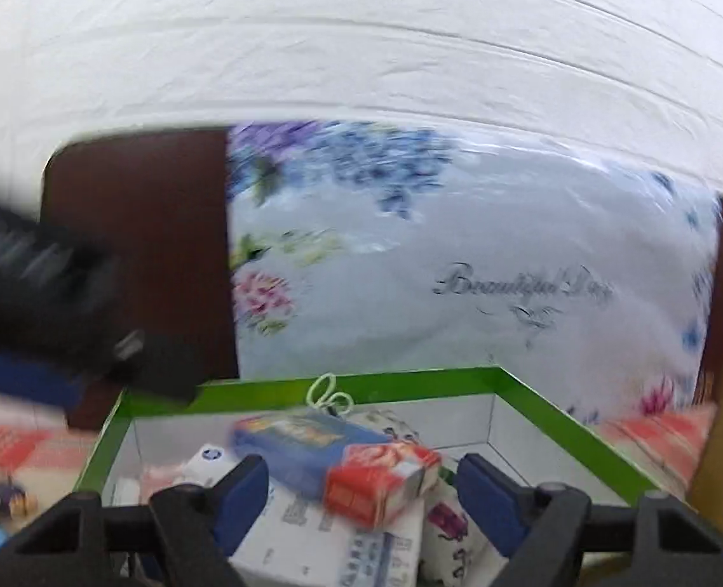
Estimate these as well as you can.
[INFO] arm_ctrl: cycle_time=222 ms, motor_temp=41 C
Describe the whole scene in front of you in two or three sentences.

An open box with a green rim and white inside holds several small packages, including a red and white one, a blue one and a white one with printed text. My two gripper fingers, with blue pads, are at the bottom of the view, and a blurry dark object comes in from the left. Behind the box are a dark brown chair back, a glossy white sheet printed with flowers, and a white wall.

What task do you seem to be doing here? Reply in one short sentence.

I seem to be picking up or placing small cartons in an open box.

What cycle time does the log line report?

The log line reports a cycle time of 222 ms.

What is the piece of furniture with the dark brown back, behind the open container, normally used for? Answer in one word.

Sitting

So how far away from us is the white carton near <319, 546> in this picture (cm)? Return JSON.

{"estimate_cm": 16.5}

